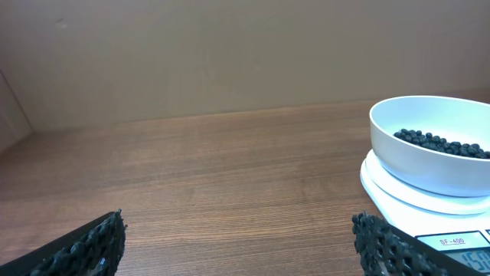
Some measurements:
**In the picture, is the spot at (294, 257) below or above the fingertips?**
Below

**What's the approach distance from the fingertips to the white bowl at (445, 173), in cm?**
13.1 centimeters

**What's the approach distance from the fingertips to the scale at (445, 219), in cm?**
12.7 centimeters

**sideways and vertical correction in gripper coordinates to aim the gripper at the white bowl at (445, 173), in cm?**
Right by 19.5 centimeters, down by 6.4 centimeters

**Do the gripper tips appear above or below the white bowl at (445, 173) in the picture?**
Below

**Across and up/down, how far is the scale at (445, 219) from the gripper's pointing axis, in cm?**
Right by 21.3 centimeters, down by 12.1 centimeters

